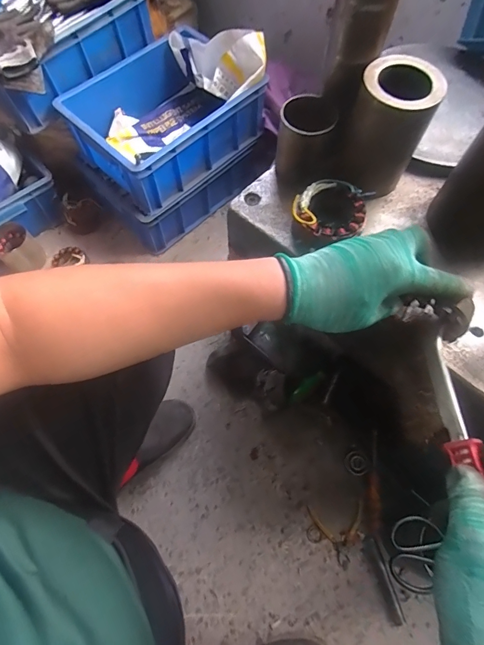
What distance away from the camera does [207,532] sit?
0.74m

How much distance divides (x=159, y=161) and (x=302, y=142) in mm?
387

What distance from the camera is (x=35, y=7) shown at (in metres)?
0.84

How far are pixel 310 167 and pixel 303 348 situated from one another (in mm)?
446

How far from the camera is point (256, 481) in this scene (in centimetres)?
78.3

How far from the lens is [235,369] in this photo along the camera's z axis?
0.85m

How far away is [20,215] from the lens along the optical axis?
2.983 feet

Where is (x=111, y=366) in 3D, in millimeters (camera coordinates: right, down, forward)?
(-122, 41, 350)

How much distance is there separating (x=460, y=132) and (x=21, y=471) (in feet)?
2.35

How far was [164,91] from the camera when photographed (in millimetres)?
980

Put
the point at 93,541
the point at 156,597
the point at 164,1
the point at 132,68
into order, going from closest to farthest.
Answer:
the point at 93,541 < the point at 156,597 < the point at 132,68 < the point at 164,1

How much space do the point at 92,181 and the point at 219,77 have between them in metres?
0.40

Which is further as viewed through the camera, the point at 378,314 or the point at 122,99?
the point at 122,99

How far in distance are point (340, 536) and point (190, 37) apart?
46.24 inches

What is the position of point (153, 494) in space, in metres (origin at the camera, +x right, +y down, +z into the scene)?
(-0.182, 0.353, 0.767)

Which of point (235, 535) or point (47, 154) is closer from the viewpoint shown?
point (235, 535)

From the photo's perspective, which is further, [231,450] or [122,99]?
[122,99]

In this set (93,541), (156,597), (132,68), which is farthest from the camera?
(132,68)

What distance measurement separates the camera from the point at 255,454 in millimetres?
802

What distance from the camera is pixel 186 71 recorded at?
3.143ft

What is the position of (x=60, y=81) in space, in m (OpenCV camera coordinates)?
(-0.399, -0.530, 0.821)

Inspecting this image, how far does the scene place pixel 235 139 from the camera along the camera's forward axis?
912mm

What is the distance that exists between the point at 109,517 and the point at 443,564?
0.32 metres
